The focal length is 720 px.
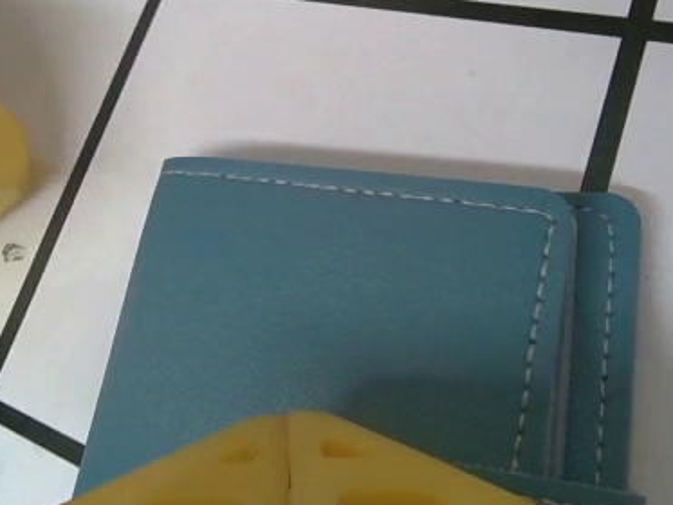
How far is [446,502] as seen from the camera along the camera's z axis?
0.236 ft

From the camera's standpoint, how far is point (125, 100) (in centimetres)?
15.0

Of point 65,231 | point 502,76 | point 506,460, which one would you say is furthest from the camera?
point 65,231

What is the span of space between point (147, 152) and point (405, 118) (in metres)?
0.05

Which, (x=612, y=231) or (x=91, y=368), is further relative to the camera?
(x=91, y=368)

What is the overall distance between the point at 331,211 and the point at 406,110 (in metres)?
0.03

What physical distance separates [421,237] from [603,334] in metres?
0.03

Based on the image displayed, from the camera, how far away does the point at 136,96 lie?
15.0 centimetres

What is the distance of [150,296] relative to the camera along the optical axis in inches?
4.58

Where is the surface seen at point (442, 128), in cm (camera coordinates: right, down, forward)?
(1.9, -2.2, 12.7)

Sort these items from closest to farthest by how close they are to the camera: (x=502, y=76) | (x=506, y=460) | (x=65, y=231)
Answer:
(x=506, y=460) → (x=502, y=76) → (x=65, y=231)

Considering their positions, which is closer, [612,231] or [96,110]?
[612,231]

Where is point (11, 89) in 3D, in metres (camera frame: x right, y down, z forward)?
(-0.078, -0.039, 0.162)

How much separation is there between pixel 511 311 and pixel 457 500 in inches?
1.38

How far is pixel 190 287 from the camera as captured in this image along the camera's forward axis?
0.12m

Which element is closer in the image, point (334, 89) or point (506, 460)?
point (506, 460)

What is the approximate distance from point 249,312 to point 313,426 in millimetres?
28

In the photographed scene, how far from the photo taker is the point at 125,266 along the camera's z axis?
139mm

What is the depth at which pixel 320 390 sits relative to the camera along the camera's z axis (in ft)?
0.34

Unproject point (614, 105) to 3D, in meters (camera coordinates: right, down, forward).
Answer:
(0.045, -0.024, 0.119)

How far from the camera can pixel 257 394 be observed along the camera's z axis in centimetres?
10.6

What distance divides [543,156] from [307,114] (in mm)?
44

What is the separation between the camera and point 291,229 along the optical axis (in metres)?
0.11
